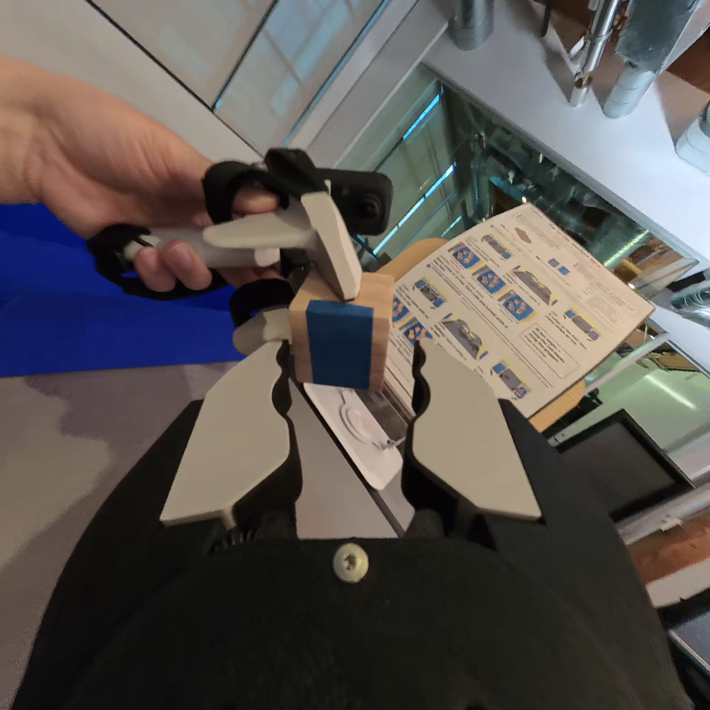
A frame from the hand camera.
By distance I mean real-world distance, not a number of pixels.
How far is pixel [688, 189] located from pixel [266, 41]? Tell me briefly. I get 326.7 centimetres.
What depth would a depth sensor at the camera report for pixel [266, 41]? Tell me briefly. I'd estimate 233.6 centimetres.
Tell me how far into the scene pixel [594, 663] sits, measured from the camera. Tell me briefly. Somewhere near 4.0 centimetres.
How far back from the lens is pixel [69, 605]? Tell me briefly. That's 4.9 centimetres.
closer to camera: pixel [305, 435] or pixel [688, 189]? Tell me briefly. It's pixel [305, 435].
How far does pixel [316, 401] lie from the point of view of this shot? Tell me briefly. Estimated at 51.4 centimetres.
